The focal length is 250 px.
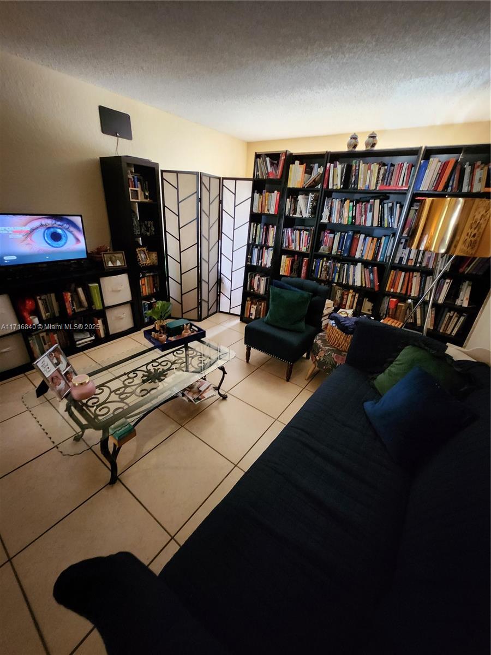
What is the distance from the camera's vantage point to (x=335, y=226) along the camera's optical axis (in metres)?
2.74

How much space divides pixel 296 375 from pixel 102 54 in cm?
292

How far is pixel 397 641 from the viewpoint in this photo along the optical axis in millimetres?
604

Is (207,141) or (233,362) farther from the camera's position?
(207,141)

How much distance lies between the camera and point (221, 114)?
9.04 ft

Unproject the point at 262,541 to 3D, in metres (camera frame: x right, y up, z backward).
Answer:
(0.06, -0.73, -0.85)

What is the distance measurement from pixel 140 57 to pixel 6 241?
5.60 feet

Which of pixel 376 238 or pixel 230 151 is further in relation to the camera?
pixel 230 151

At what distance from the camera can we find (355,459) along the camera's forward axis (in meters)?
1.16

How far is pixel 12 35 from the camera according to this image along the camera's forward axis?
62.4 inches

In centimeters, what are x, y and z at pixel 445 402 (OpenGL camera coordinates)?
(91, -34, -112)

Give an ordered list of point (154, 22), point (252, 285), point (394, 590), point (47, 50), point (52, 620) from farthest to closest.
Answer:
point (252, 285) > point (47, 50) > point (154, 22) > point (52, 620) > point (394, 590)

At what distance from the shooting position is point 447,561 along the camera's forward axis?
0.68 m

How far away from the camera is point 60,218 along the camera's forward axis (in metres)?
2.23

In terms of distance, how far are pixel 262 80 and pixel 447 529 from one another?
279cm

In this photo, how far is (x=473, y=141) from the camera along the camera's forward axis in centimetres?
239

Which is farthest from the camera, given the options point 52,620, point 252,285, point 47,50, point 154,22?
point 252,285

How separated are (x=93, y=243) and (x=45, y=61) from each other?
1383 mm

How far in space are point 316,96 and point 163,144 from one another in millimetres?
1819

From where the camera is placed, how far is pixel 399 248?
2.31m

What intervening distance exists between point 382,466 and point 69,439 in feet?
5.05

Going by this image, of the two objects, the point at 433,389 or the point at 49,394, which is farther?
the point at 49,394

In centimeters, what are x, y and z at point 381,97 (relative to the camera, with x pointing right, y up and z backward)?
(111, 187, -201)
